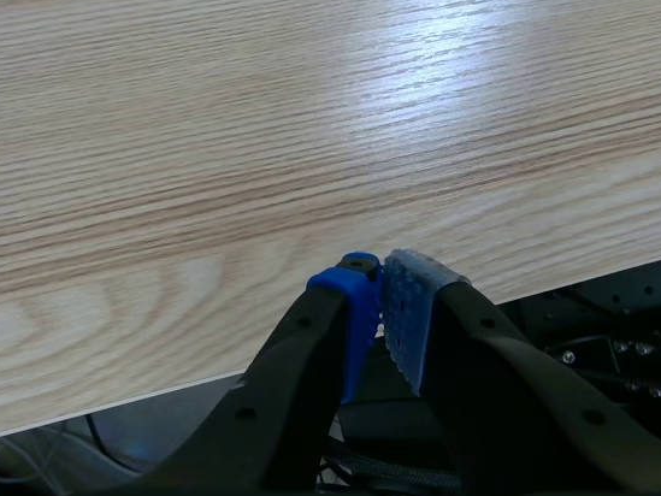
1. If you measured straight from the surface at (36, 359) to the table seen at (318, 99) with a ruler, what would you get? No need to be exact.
approximately 11 centimeters
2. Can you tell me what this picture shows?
A black robot gripper with blue material on its fingertips is held closed near the edge of a bare, light wood-grain surface, with cables and dark equipment visible below.
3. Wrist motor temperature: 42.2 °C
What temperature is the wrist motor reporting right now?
The wrist motor is reporting 42.2 °C.
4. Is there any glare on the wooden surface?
Yes, a bright patch of reflected light shows toward the upper right of the wood.
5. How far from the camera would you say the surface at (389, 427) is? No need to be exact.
approximately 33 centimeters
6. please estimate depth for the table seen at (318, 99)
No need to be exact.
approximately 15 centimeters
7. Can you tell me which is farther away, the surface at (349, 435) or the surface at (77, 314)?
the surface at (349, 435)
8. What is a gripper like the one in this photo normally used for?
It is normally used for grasping, holding and moving objects.
